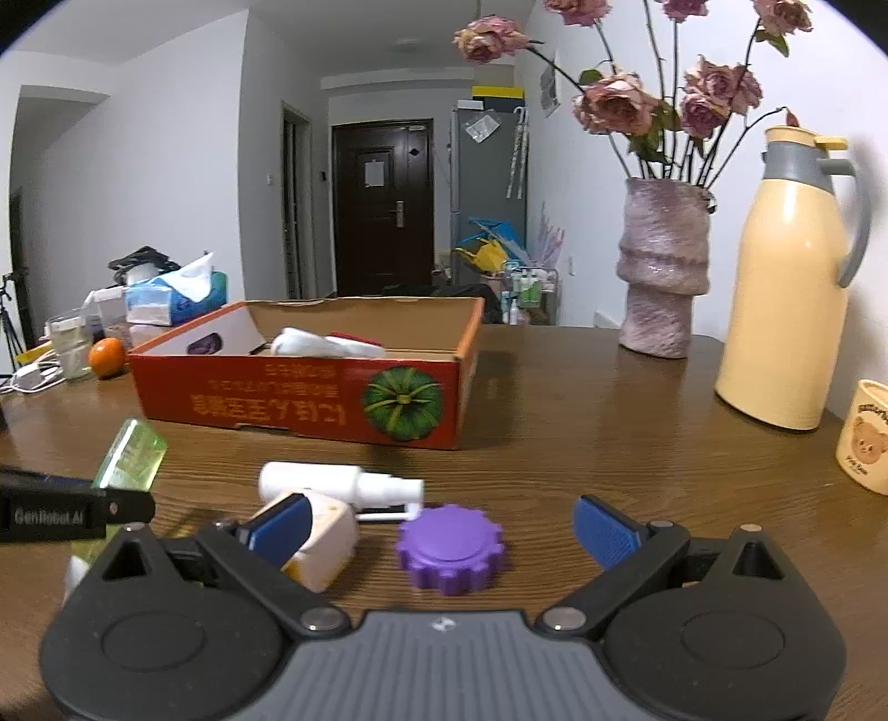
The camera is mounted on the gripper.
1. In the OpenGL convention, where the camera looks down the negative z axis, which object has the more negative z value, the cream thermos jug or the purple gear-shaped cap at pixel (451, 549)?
the cream thermos jug
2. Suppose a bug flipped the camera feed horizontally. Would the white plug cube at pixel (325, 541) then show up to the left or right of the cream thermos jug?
right
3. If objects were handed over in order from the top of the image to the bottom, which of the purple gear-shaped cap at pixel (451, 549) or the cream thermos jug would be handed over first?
the cream thermos jug
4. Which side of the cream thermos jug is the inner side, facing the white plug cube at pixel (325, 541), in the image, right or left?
left
